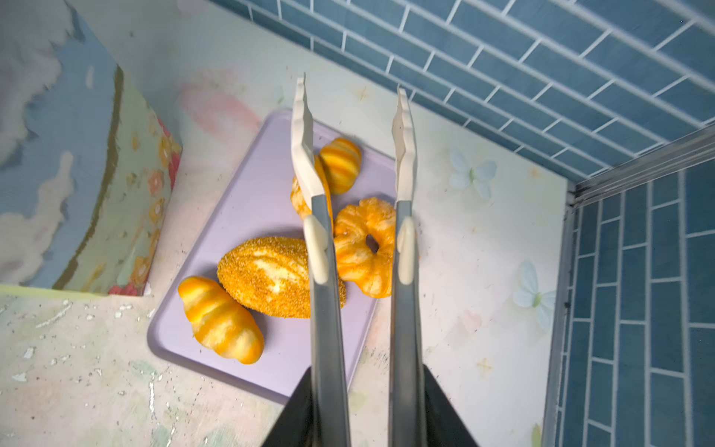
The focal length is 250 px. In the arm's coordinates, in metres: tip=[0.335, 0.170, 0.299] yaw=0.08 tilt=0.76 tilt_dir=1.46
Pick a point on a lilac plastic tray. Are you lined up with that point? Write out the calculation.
Lilac plastic tray: at (254, 211)
Spot straight below the gripper: (361, 378)
Offset right in the picture ~ -0.114 m
Offset up in the picture ~ 0.159 m
Picture right, in the arm's axes = (cos(yaw), sin(yaw)) = (cos(0.08), sin(0.08)) = (0.997, 0.080)
Picture up, in the arm's axes = (-sin(yaw), cos(yaw)) = (-0.080, 0.997)
Move = offset right * picture right + offset up * picture up = -0.114 * (0.997, 0.080) + 0.159 * (-0.080, 0.997) = (-0.126, 0.149) m
Target = tip + move = (0.335, 0.170) + (-0.126, 0.149) = (0.209, 0.319) m
Length of the move = sqrt((-0.126)**2 + 0.149**2) = 0.195 m
Lined up (within 0.02 m)? 0.195 >= 0.02, so no
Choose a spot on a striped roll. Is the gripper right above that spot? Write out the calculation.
Striped roll: at (341, 155)
Spot straight below the gripper: (361, 378)
Offset right in the picture ~ 0.013 m (measured in the arm's xy plane; from this camera angle, the point appears left of the landing spot)
Offset up in the picture ~ 0.236 m
Picture right, in the arm's axes = (cos(yaw), sin(yaw)) = (cos(0.08), sin(0.08)) = (0.997, 0.080)
Picture up, in the arm's axes = (-sin(yaw), cos(yaw)) = (-0.080, 0.997)
Move = offset right * picture right + offset up * picture up = 0.013 * (0.997, 0.080) + 0.236 * (-0.080, 0.997) = (-0.006, 0.236) m
Target = tip + move = (0.335, 0.170) + (-0.006, 0.236) = (0.329, 0.406) m
Length of the move = sqrt((-0.006)**2 + 0.236**2) = 0.236 m
Lined up (within 0.02 m)? 0.236 >= 0.02, so no
